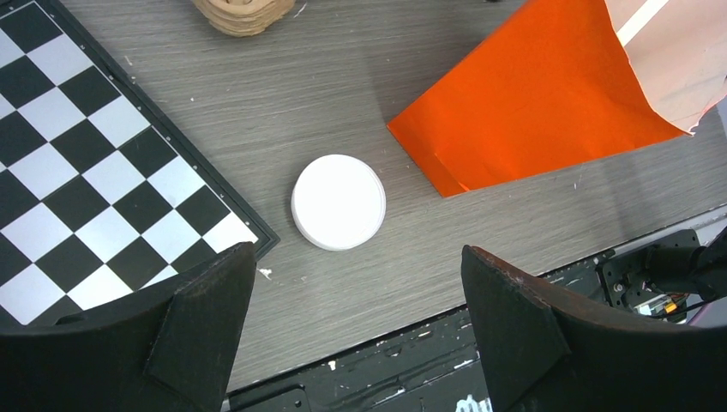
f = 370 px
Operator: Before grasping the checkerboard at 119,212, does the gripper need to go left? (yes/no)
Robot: Yes.
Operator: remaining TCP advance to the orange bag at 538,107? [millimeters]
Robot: ~137 millimeters.
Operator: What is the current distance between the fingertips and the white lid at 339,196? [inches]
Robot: ~8.4 inches.
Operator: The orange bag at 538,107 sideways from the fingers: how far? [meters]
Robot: 0.125 meters to the right.
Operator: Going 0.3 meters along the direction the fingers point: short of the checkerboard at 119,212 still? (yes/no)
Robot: No.
